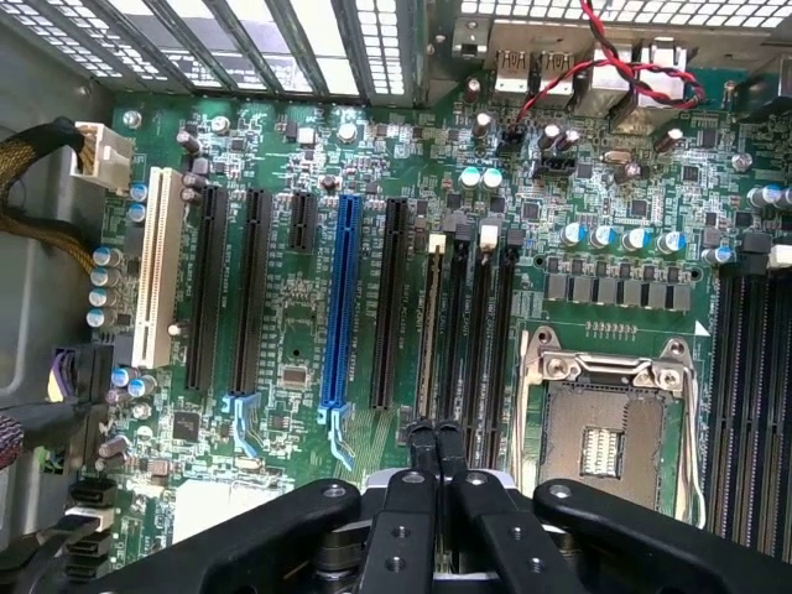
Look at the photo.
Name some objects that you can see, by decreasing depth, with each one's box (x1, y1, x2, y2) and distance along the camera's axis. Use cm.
black RAM slot: [184, 187, 228, 391], 21.3 cm
cylindrical capacitor: [93, 246, 123, 267], 21.3 cm
cylindrical capacitor: [90, 266, 123, 287], 21.3 cm
cylindrical capacitor: [88, 287, 120, 308], 21.2 cm
cylindrical capacitor: [85, 308, 118, 329], 21.2 cm
black PCIe slot: [229, 189, 272, 396], 20.8 cm
black PCIe slot: [370, 198, 408, 410], 20.6 cm
white PCI slot: [131, 167, 183, 369], 20.5 cm
cylindrical capacitor: [463, 78, 481, 104], 20.4 cm
cylindrical capacitor: [561, 223, 587, 246], 20.2 cm
cylindrical capacitor: [589, 225, 616, 249], 20.2 cm
cylindrical capacitor: [471, 113, 493, 139], 20.1 cm
cylindrical capacitor: [554, 130, 580, 152], 20.1 cm
cylindrical capacitor: [653, 127, 683, 153], 20.1 cm
cylindrical capacitor: [621, 228, 650, 251], 20.1 cm
cylindrical capacitor: [537, 124, 562, 151], 20.0 cm
cylindrical capacitor: [656, 231, 687, 255], 20.0 cm
cylindrical capacitor: [747, 186, 782, 209], 19.8 cm
cylindrical capacitor: [702, 246, 734, 266], 19.8 cm
cylindrical capacitor: [614, 162, 641, 184], 19.8 cm

